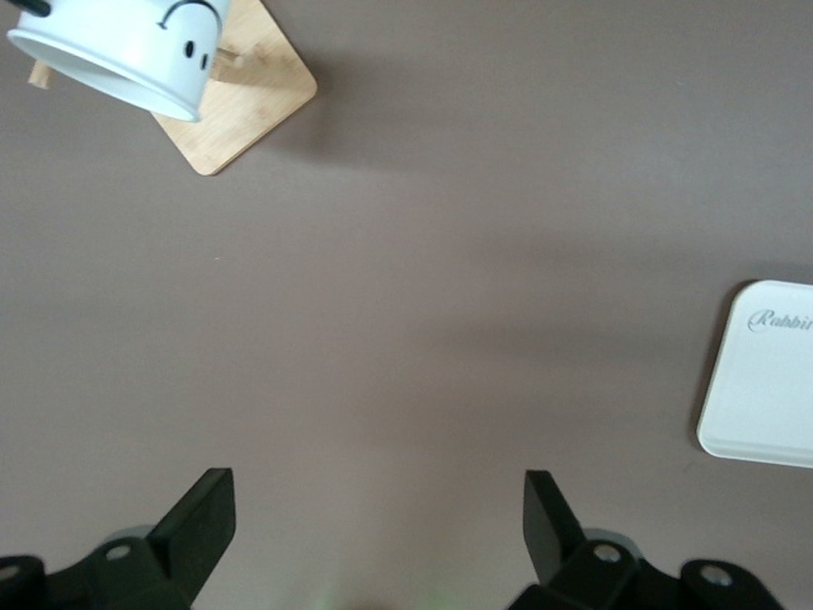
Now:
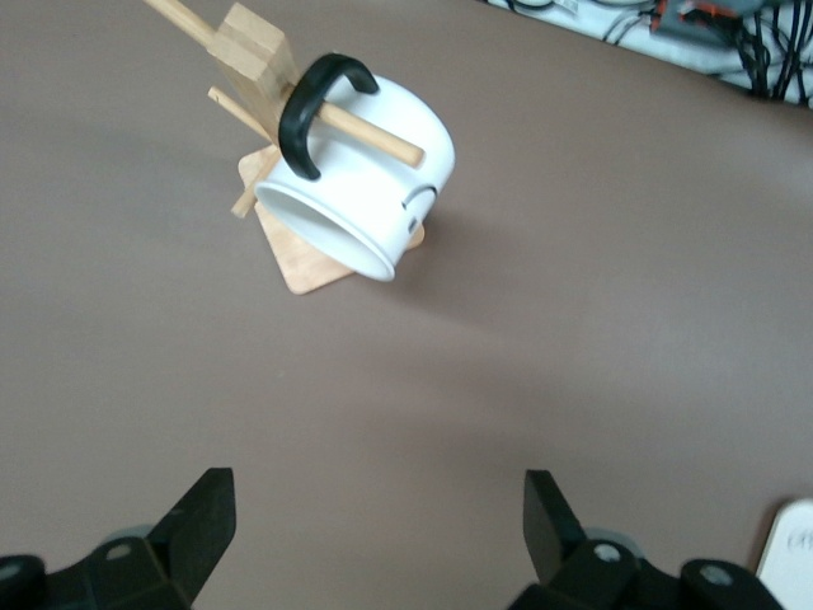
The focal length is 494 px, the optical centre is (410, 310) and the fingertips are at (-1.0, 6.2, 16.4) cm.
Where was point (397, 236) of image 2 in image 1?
[176, 66]
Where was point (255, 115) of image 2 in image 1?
out of view
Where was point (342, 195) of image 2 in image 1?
[83, 26]
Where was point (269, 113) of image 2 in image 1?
out of view
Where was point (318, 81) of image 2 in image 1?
out of view
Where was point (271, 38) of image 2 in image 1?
out of view
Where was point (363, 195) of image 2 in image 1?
[108, 21]
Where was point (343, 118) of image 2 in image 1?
out of view
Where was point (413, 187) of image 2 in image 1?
[171, 4]
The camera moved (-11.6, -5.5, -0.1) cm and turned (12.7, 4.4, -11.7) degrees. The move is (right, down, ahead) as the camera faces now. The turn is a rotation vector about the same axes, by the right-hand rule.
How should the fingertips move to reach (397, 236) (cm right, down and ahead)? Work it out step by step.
Match in image 1: (176, 66)
Lens distortion: small
Without the rotation = (176, 66) rotated by (-12.7, -4.4, 11.7) degrees = (193, 142)
Disparity in x = 193 - 397 = -204 px
Pixels from centre = 193 - 410 = -217 px
Depth = (focal length · move right - pixels from centre · move ahead) / disparity = (494 · (-11.6) - (-217) · (-0.1)) / (-204) = (-5730.4 - 21.7) / (-204) = -5752.1 / (-204) = 28.2 cm
Right of the camera = (x - centre x) · depth / focal length = (397 - 410) · 28.2 / 494 = -0.7 cm
Down from the camera = (y - centre y) · depth / focal length = (236 - 310) · 28.2 / 494 = -4.2 cm
From the fingertips = (right, down, depth) - fingertips = (-0.7, -4.2, 28.2) - (-1.0, 6.2, 16.4) = (0.3, -10.4, 11.8) cm
Would closing now pinch that exact spot? no
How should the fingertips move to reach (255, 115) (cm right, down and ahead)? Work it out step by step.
Match in image 1: out of view, so can't triangulate
Depth by eye ≈ 27.3 cm
Right of the camera = (x - centre x) · depth / focal length = (255 - 410) · 27.3 / 494 = -8.6 cm
Down from the camera = (y - centre y) · depth / focal length = (115 - 310) · 27.3 / 494 = -10.8 cm
From the fingertips = (right, down, depth) - fingertips = (-8.6, -10.8, 27.3) - (-1.0, 6.2, 16.4) = (-7.6, -17.0, 10.9) cm
Would closing now pinch that exact spot? no
